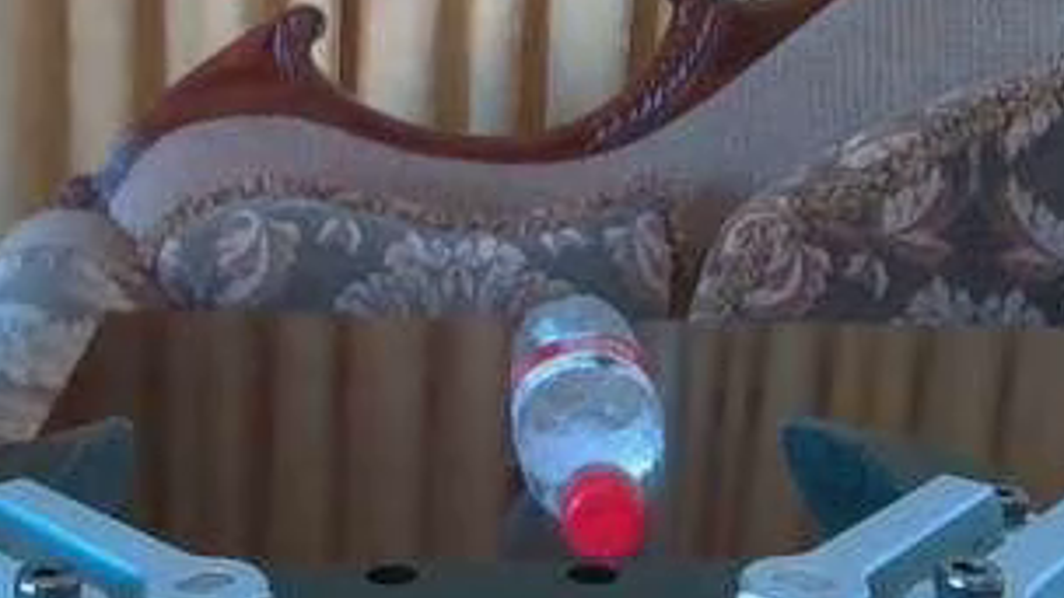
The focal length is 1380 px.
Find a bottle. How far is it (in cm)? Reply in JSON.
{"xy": [582, 396], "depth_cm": 59.9}
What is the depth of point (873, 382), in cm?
76.9
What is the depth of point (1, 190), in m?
2.609
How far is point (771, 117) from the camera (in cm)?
201.0
